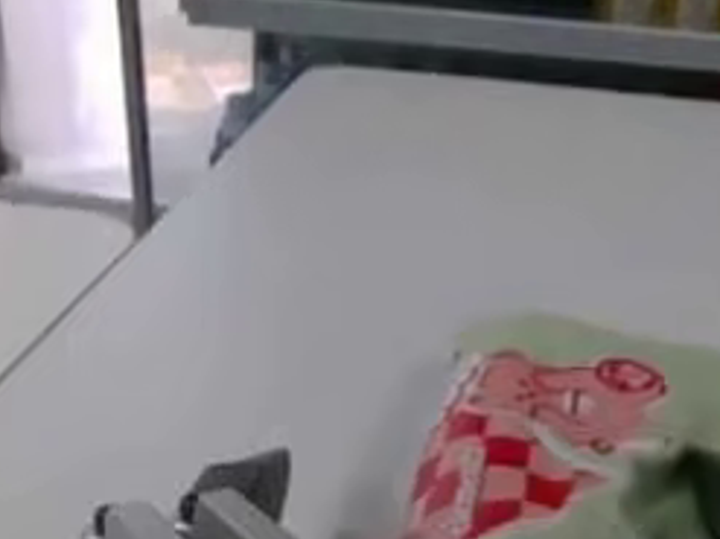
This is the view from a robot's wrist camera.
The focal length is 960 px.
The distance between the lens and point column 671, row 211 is 0.414 m.
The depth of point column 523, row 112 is 0.521 m.
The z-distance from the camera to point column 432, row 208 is 0.412 m.
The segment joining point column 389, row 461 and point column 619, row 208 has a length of 0.197 m.
